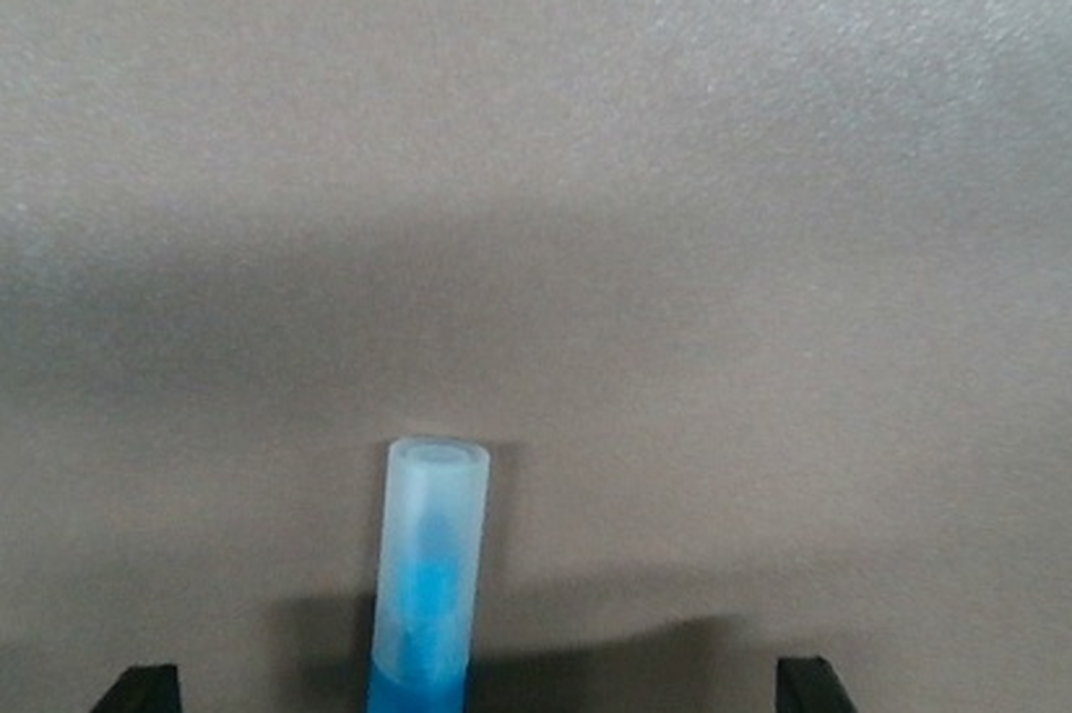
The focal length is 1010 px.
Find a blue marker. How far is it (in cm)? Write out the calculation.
Location: (433, 477)
Endpoints: (371, 682), (461, 691)
Size in the image = √((461 - 371)² + (691 - 682)²) = 90 px
True size ≈ 1.4 cm
Distance = focal length × true size / size in the image = 1010 × 1.4 / 90 = 15.7 cm
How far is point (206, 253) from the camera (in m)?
0.154
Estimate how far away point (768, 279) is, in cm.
15.4
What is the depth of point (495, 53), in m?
0.149
